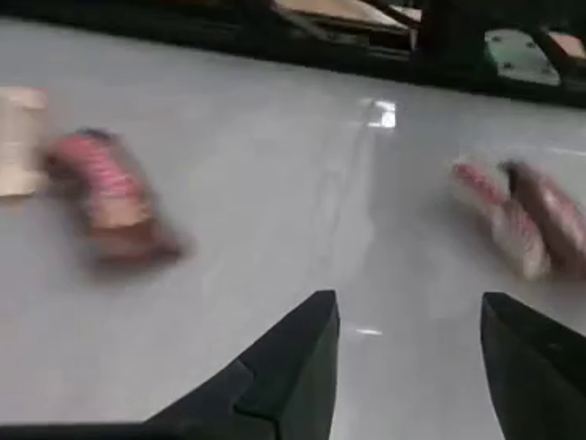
Estimate how far from the lens the spot at 344,195 is. Reply in plain English.
That's 28.0 centimetres.
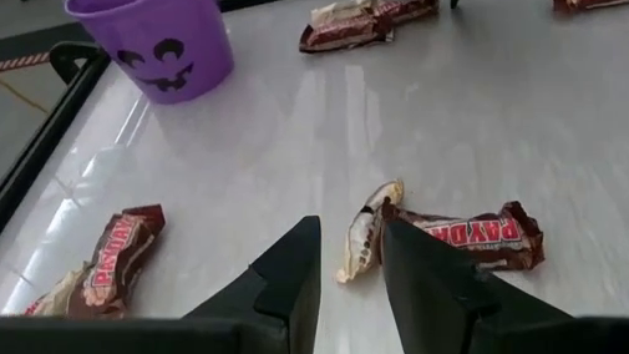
Estimate how far from the lens the spot at 155,288 is. Reply in plain English.
That's 29.1 centimetres.
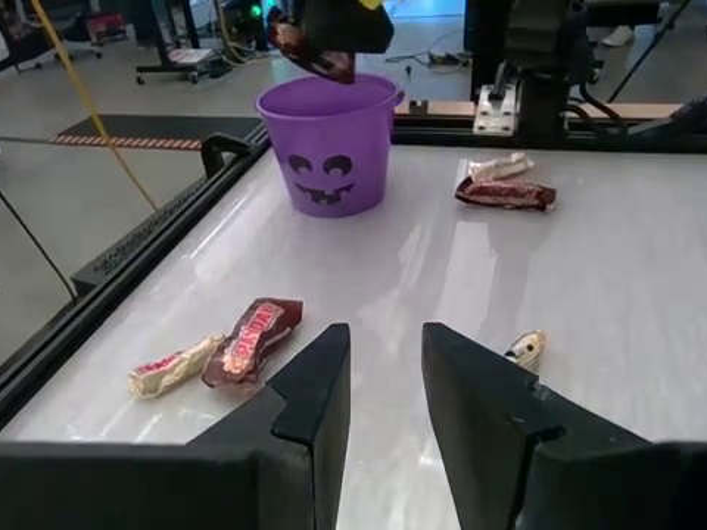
Estimate how far from the lens the spot at 152,49 is. Reply in plain English.
That's 539.4 centimetres.
